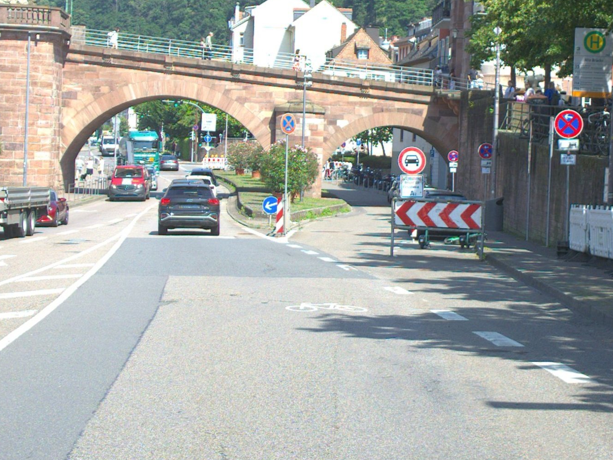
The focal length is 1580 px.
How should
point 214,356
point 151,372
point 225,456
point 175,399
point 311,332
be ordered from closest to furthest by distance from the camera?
point 225,456, point 175,399, point 151,372, point 214,356, point 311,332

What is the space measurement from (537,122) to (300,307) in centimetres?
3246

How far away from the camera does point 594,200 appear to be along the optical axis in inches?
1214

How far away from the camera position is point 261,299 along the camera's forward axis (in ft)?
63.9

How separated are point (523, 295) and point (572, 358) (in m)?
7.74

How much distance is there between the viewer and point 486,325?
16.4 m

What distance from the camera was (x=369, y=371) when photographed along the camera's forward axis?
483 inches

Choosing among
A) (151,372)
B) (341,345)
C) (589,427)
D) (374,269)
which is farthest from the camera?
(374,269)

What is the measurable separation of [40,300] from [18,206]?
70.6 feet

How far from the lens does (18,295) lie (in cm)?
1971

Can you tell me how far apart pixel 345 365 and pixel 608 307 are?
20.8ft

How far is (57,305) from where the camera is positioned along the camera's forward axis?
714 inches

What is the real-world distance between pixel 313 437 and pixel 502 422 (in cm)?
137

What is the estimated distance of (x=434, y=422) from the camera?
9.86m

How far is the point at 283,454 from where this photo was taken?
850 cm

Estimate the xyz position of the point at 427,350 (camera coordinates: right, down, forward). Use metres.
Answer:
(1.08, 1.06, 14.05)

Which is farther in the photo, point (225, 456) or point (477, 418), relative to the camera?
point (477, 418)

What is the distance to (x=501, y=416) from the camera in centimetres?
1004

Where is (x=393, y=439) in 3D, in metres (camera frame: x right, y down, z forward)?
(0.51, 1.21, 9.22)

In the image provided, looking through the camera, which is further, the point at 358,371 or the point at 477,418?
the point at 358,371

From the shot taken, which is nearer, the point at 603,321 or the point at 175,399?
the point at 175,399

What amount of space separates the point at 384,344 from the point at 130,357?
2.45 m

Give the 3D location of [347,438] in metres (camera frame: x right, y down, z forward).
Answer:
(0.24, 1.20, 9.18)
